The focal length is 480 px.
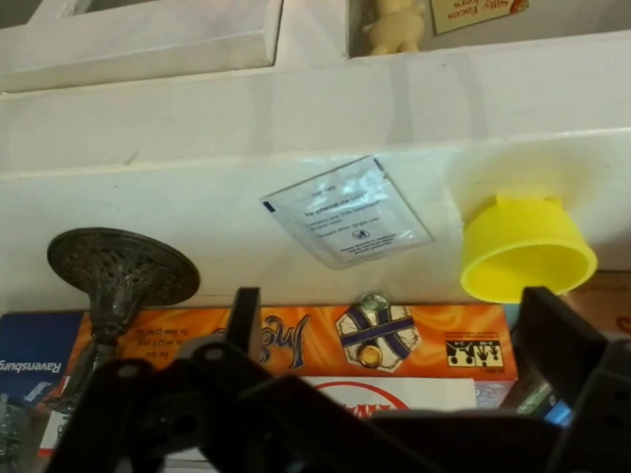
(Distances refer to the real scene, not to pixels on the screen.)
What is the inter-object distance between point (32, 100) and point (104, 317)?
5.15 inches

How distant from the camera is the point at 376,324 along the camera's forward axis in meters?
0.323

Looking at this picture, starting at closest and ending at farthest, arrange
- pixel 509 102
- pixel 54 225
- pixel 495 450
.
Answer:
pixel 495 450 → pixel 509 102 → pixel 54 225

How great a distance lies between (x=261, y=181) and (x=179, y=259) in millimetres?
90

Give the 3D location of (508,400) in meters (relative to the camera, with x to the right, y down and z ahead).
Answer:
(0.125, 0.106, 0.315)

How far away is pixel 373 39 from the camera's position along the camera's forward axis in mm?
524

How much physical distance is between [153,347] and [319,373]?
119 mm

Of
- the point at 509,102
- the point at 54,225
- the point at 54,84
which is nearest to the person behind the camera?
the point at 509,102

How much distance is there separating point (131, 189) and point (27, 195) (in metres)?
0.059

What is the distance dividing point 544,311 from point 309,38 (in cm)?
23.7

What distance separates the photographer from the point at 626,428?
0.084m

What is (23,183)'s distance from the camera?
24.3 centimetres

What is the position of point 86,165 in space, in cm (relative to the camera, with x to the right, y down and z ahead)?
(-11.3, -3.5, 23.5)

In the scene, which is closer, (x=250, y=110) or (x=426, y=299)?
(x=250, y=110)

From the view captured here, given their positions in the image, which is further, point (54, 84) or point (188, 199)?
point (54, 84)

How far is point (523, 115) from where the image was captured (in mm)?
210

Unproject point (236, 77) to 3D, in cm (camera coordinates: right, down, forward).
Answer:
(-4.2, -8.5, 25.5)

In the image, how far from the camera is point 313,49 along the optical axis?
0.306 m

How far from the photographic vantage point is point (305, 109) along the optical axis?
0.765ft

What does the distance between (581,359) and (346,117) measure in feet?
0.470

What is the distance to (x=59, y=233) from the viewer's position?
0.918ft

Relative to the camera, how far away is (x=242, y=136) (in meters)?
0.230

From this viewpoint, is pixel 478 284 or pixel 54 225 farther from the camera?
pixel 54 225
